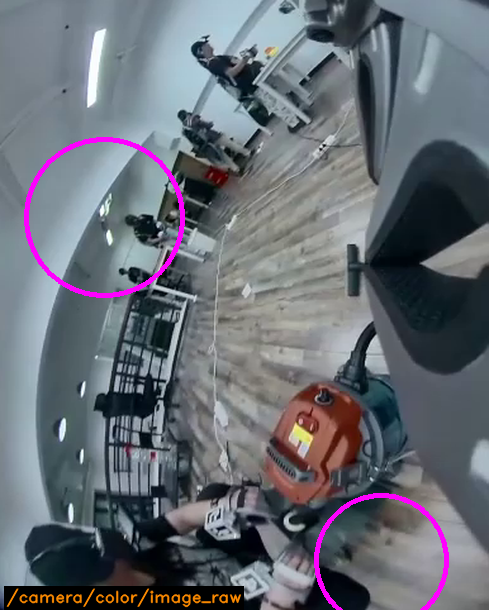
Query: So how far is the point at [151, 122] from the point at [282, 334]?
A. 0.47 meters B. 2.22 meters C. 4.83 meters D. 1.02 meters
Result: C. 4.83 meters
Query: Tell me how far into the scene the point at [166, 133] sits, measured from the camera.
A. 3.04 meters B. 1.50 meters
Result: A. 3.04 meters
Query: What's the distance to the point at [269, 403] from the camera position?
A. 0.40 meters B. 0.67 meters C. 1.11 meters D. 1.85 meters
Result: C. 1.11 meters
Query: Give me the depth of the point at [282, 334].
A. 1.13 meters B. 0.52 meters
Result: A. 1.13 meters
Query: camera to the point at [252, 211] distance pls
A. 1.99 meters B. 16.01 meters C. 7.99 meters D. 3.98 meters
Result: A. 1.99 meters
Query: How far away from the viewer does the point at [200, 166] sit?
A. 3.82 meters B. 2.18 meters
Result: A. 3.82 meters
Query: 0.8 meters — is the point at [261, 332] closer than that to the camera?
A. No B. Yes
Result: A. No
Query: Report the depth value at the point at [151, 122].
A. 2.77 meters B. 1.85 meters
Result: A. 2.77 meters
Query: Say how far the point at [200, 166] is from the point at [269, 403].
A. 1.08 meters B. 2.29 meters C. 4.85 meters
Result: C. 4.85 meters
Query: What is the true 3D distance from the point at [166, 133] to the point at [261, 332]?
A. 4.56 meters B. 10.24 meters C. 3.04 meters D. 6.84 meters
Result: A. 4.56 meters
